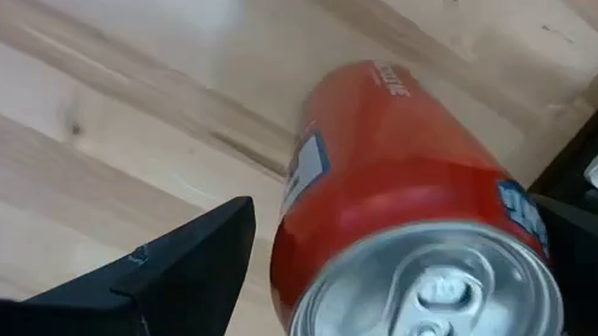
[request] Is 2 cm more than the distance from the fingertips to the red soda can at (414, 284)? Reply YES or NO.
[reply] NO
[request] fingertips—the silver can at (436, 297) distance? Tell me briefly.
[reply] Distance from the claw tips to the silver can at (436, 297) is estimated at 33 mm.
